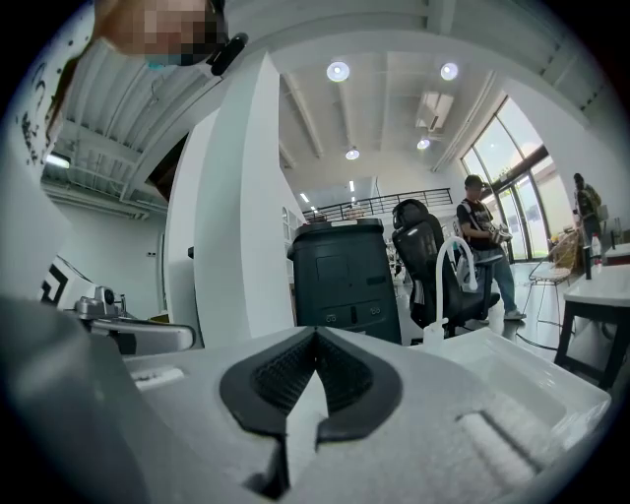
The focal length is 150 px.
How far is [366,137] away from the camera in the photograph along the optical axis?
4.554 meters

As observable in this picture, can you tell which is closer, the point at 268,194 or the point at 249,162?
the point at 249,162

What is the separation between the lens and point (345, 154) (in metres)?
5.137

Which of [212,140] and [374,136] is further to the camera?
[374,136]

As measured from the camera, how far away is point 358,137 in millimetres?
4583

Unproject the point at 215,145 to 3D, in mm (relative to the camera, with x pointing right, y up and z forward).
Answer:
(-364, 388, 404)

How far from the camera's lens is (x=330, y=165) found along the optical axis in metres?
5.439

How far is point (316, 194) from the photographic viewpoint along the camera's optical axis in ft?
19.890

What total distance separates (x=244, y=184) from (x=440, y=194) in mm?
7112

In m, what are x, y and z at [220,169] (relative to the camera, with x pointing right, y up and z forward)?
(-0.291, 0.254, 0.374)

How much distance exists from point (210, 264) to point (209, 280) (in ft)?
0.140

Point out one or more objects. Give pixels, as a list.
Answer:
- person (481,245)

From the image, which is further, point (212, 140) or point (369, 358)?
point (212, 140)

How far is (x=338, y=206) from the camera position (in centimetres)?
598.0

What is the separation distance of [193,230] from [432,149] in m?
7.725

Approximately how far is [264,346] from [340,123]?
20.696ft

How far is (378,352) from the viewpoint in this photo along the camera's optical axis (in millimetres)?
62

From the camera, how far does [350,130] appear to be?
4.328m
